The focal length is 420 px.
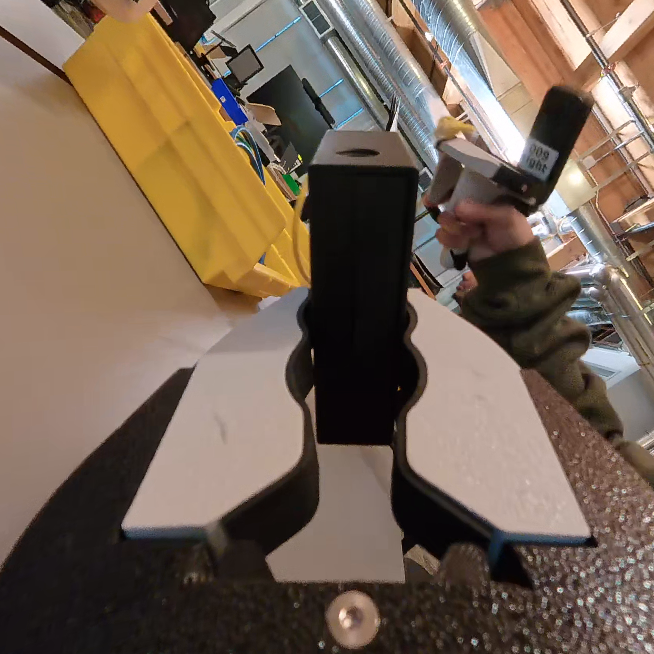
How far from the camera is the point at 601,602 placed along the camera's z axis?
51 millimetres

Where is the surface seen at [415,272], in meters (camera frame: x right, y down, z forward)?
(0.671, -0.402, 3.053)

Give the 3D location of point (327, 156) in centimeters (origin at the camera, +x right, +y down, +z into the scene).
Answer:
(0.1, -3.8, 9.6)

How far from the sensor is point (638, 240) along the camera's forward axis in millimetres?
3764

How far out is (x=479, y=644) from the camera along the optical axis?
4.6 centimetres

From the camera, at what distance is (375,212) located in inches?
3.69

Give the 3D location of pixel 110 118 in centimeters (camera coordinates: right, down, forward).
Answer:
(-20.6, -20.3, 42.9)

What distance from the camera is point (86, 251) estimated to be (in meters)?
0.270

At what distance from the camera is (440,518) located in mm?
67

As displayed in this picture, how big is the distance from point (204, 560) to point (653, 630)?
0.059m

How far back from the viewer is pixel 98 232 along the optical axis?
0.981ft

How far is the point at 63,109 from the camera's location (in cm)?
38.0

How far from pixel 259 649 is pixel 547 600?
0.117ft

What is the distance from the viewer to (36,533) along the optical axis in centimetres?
6.5
